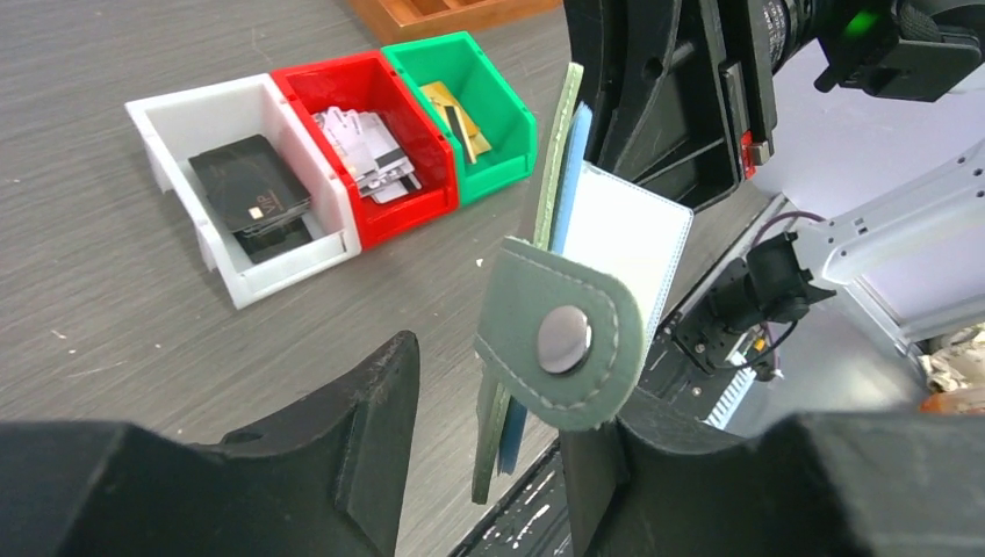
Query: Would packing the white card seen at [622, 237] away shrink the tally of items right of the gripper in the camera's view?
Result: yes
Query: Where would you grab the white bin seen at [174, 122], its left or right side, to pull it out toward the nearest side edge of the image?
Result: left
